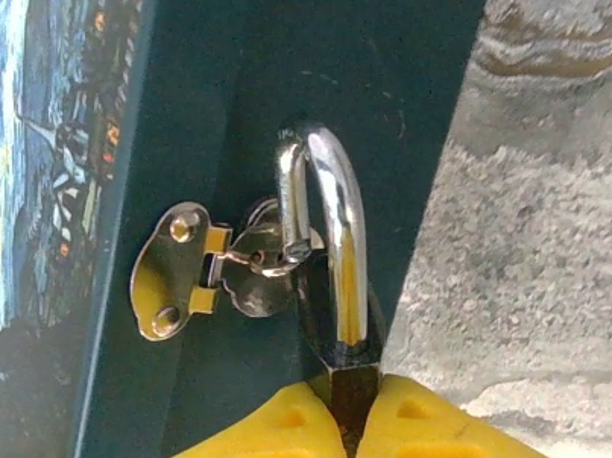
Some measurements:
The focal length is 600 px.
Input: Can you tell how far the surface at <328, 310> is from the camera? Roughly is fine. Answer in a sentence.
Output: I'd say 88 mm.
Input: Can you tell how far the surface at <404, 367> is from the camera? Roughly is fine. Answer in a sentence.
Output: I'd say 142 mm.
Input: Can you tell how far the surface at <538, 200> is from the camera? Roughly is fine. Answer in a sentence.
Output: I'd say 115 mm.
